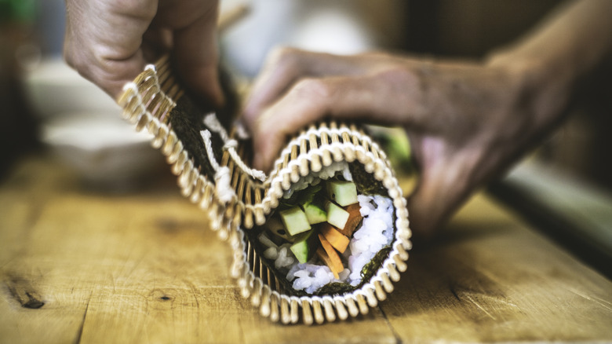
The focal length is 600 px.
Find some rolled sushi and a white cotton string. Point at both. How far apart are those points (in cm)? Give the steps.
Rolled sushi: pixel (328, 231), depth ≈ 25.5 cm
White cotton string: pixel (219, 172), depth ≈ 23.9 cm
Difference in the image plane ≈ 5.0 cm
Depth difference = 25.5 − 23.9 = 1.6 cm
Distance = √(difference in the image plane² + depth difference²) = √(5.0² + 1.6²) = 5.2 cm
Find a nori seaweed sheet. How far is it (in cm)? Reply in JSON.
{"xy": [194, 123], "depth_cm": 25.8}
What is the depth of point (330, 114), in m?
0.285
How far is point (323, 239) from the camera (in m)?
0.255
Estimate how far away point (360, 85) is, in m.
0.296
